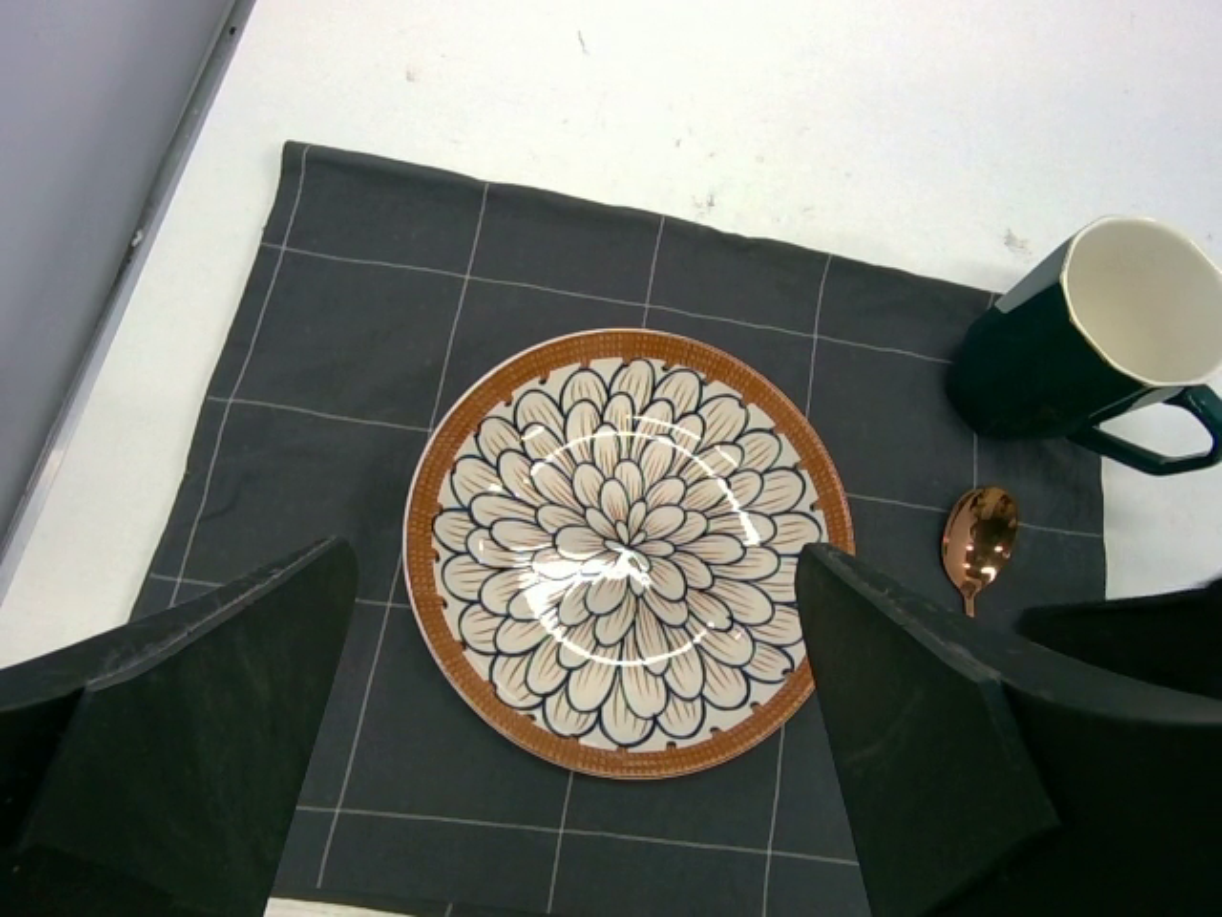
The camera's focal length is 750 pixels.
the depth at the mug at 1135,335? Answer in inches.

13.3 in from the camera.

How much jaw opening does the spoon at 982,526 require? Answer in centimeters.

Somewhere near 3.2 cm.

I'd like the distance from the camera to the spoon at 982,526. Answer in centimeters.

It's about 37.3 cm away.

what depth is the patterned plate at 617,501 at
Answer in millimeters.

It's roughly 367 mm from the lens.

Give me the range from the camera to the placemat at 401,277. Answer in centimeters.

Maybe 39.3 cm.

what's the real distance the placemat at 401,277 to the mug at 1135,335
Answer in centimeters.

That's roughly 35.6 cm.

